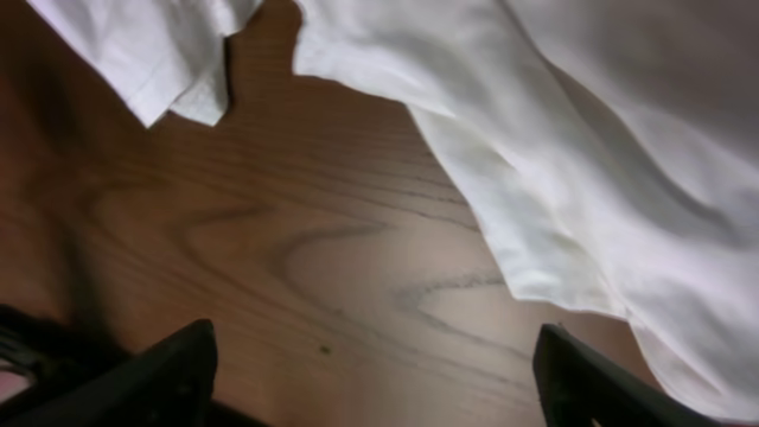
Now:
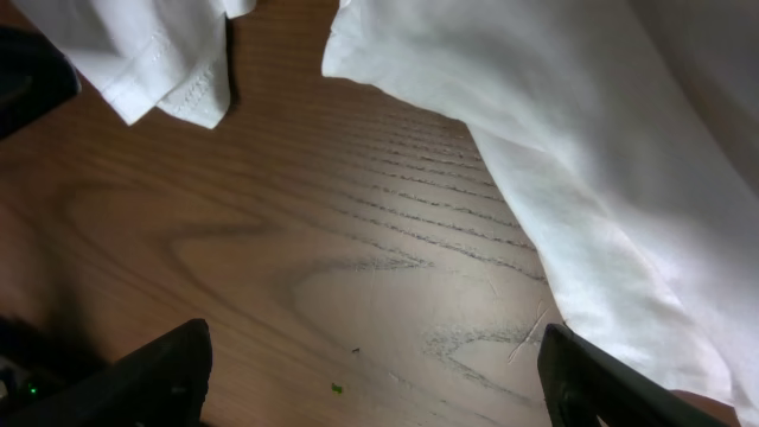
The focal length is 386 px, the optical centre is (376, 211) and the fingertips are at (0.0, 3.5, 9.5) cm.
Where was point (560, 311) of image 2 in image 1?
[490, 251]
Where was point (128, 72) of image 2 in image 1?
[148, 82]
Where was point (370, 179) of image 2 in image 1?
[341, 159]
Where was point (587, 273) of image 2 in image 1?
[503, 215]
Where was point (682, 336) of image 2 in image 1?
[583, 262]
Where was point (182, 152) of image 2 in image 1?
[189, 149]
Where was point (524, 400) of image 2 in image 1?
[477, 339]
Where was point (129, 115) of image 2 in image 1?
[148, 118]
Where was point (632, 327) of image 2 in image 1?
[541, 255]
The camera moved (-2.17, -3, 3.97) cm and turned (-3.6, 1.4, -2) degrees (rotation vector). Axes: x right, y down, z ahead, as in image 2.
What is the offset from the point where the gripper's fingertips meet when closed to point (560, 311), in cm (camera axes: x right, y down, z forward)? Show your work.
In image 1: (490, 251)
Lens distortion: small
With the camera's turn undone = (490, 251) rotated by (3.6, -1.4, 2) degrees = (478, 230)
Parallax in x = 478 - 560 = -82 px
Pixels from centre = 478 - 376 = 102 px
Depth = (focal length × move right - pixels from centre × move ahead) / parallax = (386 × (-2.17) - 102 × 3.97) / (-82) = (-837.62 - 404.94) / (-82) = -1242.56 / (-82) = 15.2 cm
Right of the camera = (x - centre x) × depth / focal length = (560 - 376) × 15.2 / 386 = 7.2 cm
Down from the camera = (y - centre y) × depth / focal length = (311 - 211) × 15.2 / 386 = 3.9 cm
Offset = (right, down, depth) - fingertips = (7.2, 3.9, 15.2) - (0.0, 3.5, 9.5) = (7.2, 0.4, 5.7) cm
Would closing now pinch that exact spot? no
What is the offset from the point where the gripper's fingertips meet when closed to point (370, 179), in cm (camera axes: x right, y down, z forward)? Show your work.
In image 1: (341, 159)
Lens distortion: small
With the camera's turn undone = (341, 159) rotated by (3.6, -1.4, 2) degrees = (333, 133)
Parallax in y = 133 - 179 = -46 px
Pixels from centre = 133 - 211 = -78 px
Depth = (focal length × move down - pixels from centre × move ahead) / parallax = (386 × (-3) - (-78) × 3.97) / (-46) = (-1158 - (-309.66)) / (-46) = -848.34 / (-46) = 18.4 cm
Right of the camera = (x - centre x) × depth / focal length = (370 - 376) × 18.4 / 386 = -0.3 cm
Down from the camera = (y - centre y) × depth / focal length = (179 - 211) × 18.4 / 386 = -1.5 cm
Offset = (right, down, depth) - fingertips = (-0.3, -1.5, 18.4) - (0.0, 3.5, 9.5) = (-0.3, -5.0, 8.9) cm
Would closing now pinch that exact spot? no
